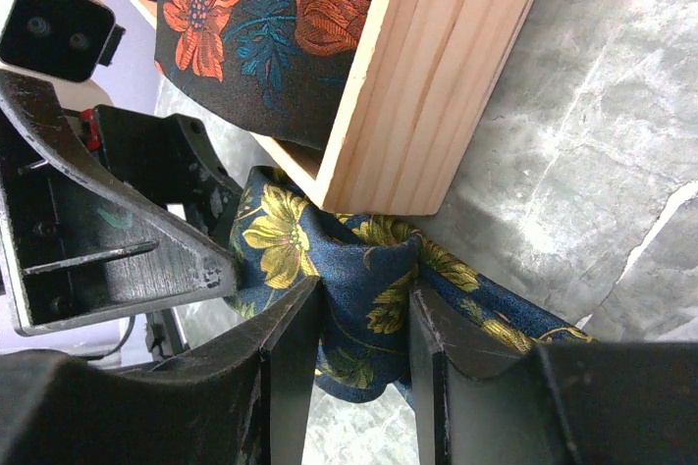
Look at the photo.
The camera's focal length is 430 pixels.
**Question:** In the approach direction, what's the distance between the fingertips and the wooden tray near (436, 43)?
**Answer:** 2.8 cm

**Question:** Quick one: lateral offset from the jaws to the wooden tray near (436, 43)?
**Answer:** Right: 2.0 cm

